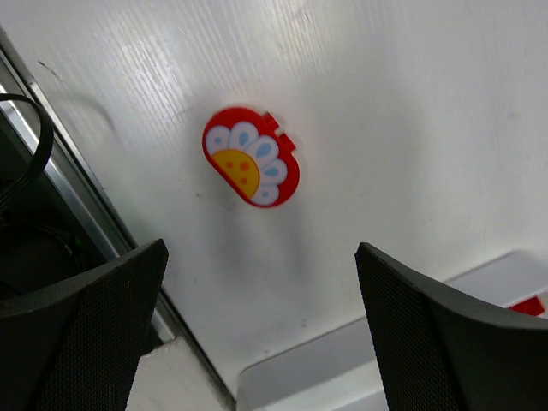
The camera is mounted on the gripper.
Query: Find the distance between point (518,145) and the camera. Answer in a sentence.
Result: In this image, the depth of point (518,145) is roughly 0.231 m.
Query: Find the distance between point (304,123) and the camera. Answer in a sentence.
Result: In this image, the depth of point (304,123) is roughly 0.213 m.
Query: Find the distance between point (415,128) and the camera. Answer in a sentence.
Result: In this image, the depth of point (415,128) is roughly 0.220 m.
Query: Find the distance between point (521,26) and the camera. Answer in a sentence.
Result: In this image, the depth of point (521,26) is roughly 0.204 m.
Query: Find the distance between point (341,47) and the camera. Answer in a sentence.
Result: In this image, the depth of point (341,47) is roughly 0.200 m.
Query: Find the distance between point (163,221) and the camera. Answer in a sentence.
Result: In this image, the depth of point (163,221) is roughly 0.227 m.
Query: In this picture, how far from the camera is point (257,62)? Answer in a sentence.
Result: Relative to the camera, point (257,62) sits at a depth of 0.198 m.
